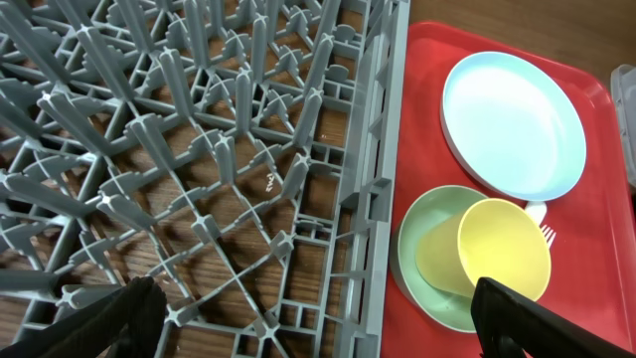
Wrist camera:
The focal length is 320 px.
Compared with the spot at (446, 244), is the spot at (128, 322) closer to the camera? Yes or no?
Yes.
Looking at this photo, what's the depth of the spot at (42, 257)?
241 millimeters.
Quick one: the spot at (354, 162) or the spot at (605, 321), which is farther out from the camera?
The spot at (605, 321).
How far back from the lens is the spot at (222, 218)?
278 millimeters.
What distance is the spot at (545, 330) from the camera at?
65 millimeters.
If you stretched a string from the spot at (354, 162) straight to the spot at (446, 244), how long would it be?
99 millimeters.
